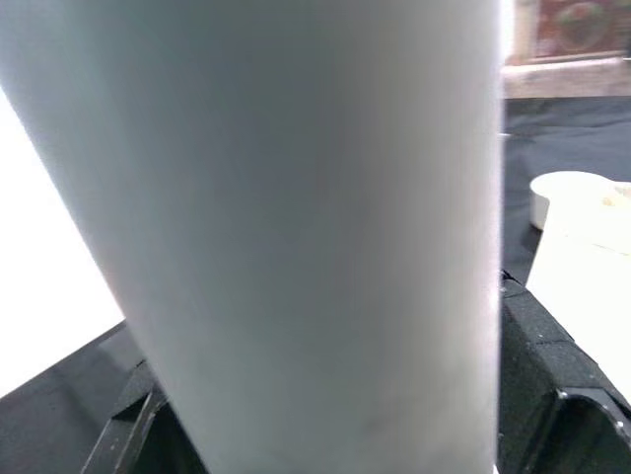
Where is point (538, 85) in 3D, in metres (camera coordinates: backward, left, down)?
(-0.940, -0.527, -0.344)

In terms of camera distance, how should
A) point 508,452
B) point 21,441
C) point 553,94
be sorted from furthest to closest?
point 553,94 > point 21,441 > point 508,452

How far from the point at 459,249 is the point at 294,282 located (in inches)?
0.83

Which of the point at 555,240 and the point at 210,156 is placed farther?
the point at 555,240

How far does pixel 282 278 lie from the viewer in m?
0.05

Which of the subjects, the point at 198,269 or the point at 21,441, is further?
the point at 21,441

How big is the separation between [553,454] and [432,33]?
62mm

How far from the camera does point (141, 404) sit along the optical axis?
6.5cm

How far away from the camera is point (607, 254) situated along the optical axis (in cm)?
28.0

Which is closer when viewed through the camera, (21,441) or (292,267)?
(292,267)

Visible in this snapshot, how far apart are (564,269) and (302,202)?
0.31m

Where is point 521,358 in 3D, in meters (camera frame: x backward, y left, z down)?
(-0.064, -0.033, 0.021)

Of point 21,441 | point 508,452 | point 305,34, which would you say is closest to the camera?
point 305,34

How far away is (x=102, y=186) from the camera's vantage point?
0.150 feet

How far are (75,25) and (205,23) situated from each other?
1.2 cm

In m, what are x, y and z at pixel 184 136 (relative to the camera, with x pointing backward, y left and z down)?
(-0.041, 0.013, -0.010)

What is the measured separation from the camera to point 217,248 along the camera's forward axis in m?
0.05

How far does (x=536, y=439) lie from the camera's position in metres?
0.06

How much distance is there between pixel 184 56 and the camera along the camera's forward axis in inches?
1.50

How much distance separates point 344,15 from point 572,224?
0.33 m

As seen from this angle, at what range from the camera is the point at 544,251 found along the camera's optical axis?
0.32 meters

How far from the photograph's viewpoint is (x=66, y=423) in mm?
287
